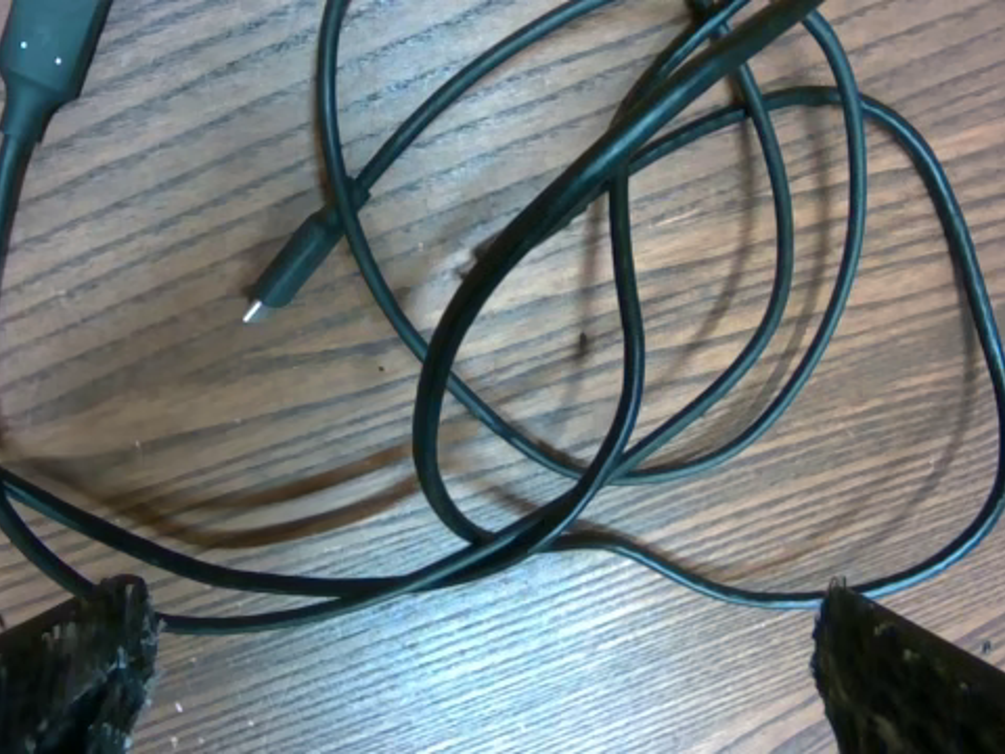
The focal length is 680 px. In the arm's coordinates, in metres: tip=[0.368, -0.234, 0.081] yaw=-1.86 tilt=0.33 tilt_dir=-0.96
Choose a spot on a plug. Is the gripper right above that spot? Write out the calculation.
Plug: at (40, 40)
Spot straight below the gripper: (429, 456)
Offset right in the picture ≈ -0.077 m
Offset up in the picture ≈ 0.090 m
Picture right, in the arm's axes = (cos(yaw), sin(yaw)) = (cos(-1.86), sin(-1.86)) = (-0.285, -0.958)
Picture up, in the arm's axes = (-sin(yaw), cos(yaw)) = (0.958, -0.285)
Move = offset right × picture right + offset up × picture up = -0.077 × (-0.285, -0.958) + 0.090 × (0.958, -0.285) = (0.108, 0.048) m
New position = tip + move = (0.368, -0.234) + (0.108, 0.048) = (0.476, -0.186) m
Length of the move = √(0.108² + 0.048²) = 0.118 m
Lined up (within 0.02 m)? 0.118 ≥ 0.02, so no
